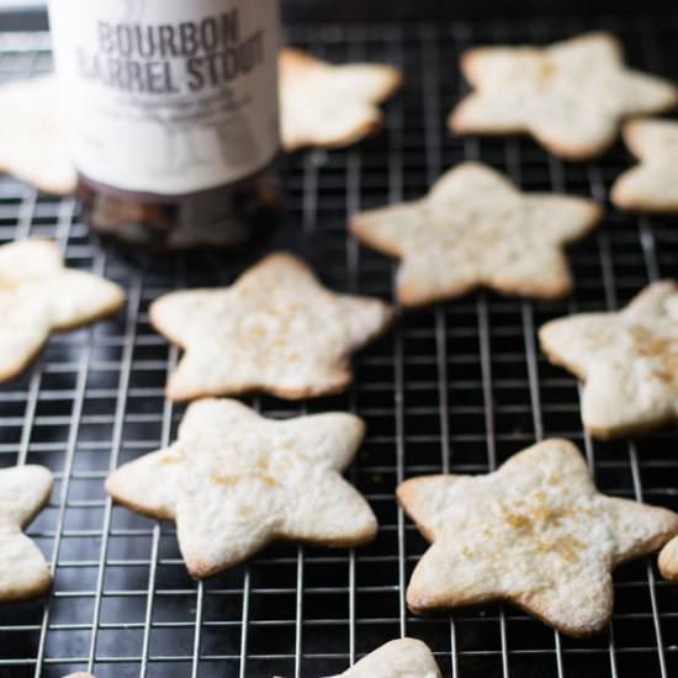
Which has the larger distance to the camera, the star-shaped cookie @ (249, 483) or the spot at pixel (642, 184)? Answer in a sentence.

The spot at pixel (642, 184), it's more distant.

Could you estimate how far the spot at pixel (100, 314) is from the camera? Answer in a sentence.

It's roughly 0.621 metres from the lens.

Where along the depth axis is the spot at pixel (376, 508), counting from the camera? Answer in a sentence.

It's about 0.572 metres away.

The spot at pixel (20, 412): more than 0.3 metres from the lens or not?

yes

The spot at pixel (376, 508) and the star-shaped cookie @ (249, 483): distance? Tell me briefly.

Approximately 0.038 metres.

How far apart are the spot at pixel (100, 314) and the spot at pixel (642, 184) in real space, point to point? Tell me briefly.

Approximately 0.185 metres.

